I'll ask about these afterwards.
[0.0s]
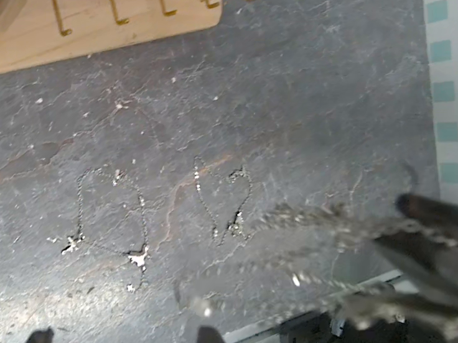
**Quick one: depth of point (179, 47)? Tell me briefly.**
Point (179, 47) sits 39 centimeters from the camera.

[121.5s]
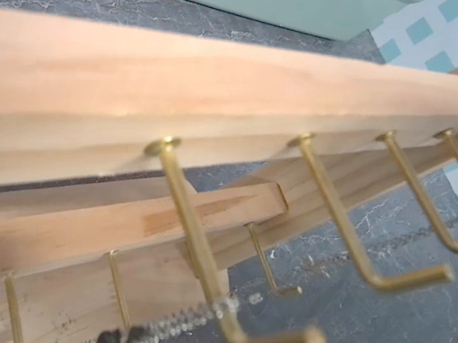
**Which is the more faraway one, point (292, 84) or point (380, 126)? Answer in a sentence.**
Comparing how far point (292, 84) and point (380, 126) are from the camera, the farther is point (380, 126).

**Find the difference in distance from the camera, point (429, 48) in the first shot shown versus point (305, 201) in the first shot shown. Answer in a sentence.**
The offset in depth of point (429, 48) in the first shot shown relative to point (305, 201) in the first shot shown is 25 centimeters.

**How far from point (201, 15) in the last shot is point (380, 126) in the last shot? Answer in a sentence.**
A straight line from point (380, 126) in the last shot to point (201, 15) in the last shot would be 33 centimeters long.

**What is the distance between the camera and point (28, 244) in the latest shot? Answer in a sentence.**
The camera is separated from point (28, 244) in the latest shot by 13 centimeters.

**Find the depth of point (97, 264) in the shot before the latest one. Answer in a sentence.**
Point (97, 264) in the shot before the latest one has a depth from the camera of 34 centimeters.

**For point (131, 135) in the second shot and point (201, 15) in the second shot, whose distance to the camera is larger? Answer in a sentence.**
Of the two, point (131, 135) in the second shot and point (201, 15) in the second shot, the farther is point (201, 15) in the second shot.

